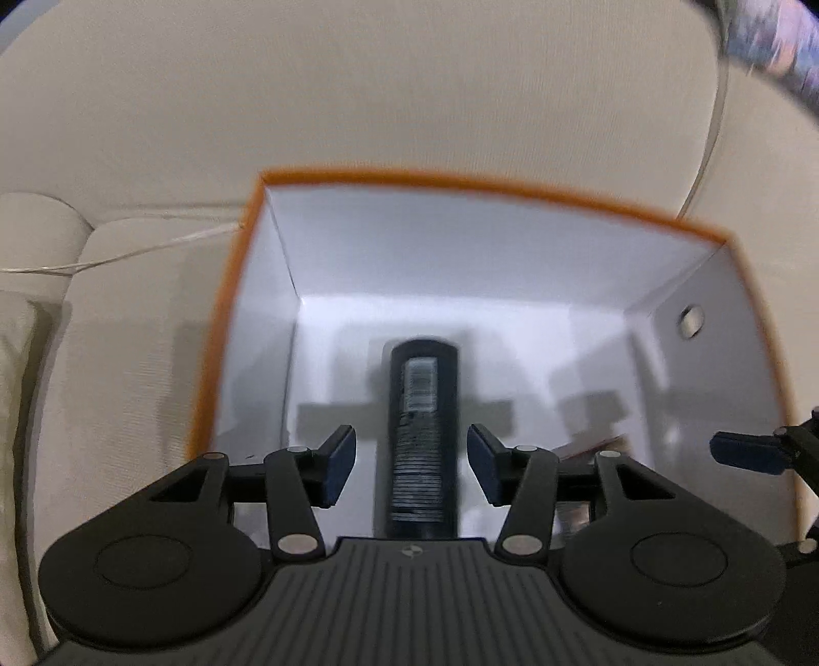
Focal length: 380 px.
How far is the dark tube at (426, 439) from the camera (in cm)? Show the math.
Physical size ~ 3.9 cm
Endpoints: (388, 439), (458, 440)
Size in pixels = sqrt((458 - 388)**2 + (440 - 439)**2) = 70 px
Depth = focal length * physical size / size in pixels = 380 * 3.9 / 70 = 21.2 cm
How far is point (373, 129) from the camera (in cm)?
30.9
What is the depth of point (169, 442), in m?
0.218
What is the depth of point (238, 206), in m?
0.322
